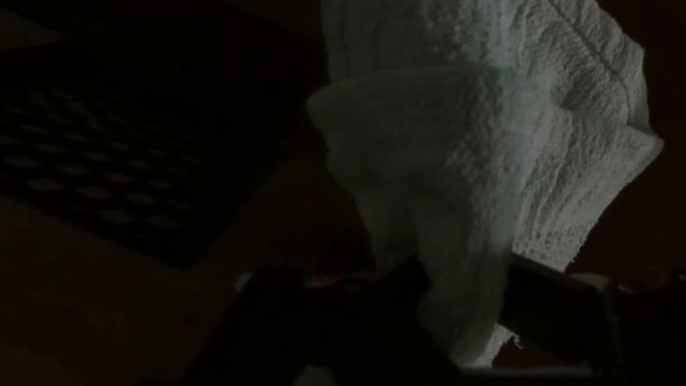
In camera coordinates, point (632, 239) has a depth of 0.29 m.
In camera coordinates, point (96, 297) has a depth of 0.38 m.
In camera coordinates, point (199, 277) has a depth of 0.36 m.
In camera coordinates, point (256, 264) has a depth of 0.34 m.
